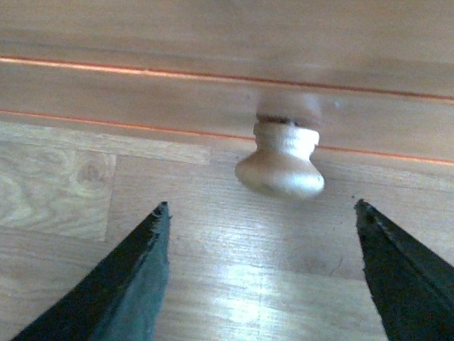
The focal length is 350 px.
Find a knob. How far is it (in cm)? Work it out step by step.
Position in the image: (278, 169)
Edges: (279, 195), (282, 122)
Size in pixels = sqrt((282 - 279)^2 + (195 - 122)^2) = 73 px
Actual size: about 1.9 cm
Depth = focal length * actual size / size in pixels = 350 * 1.9 / 73 = 9.1 cm
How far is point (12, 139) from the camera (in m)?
0.47
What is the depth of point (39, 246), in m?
0.44
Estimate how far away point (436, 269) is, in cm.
7.1
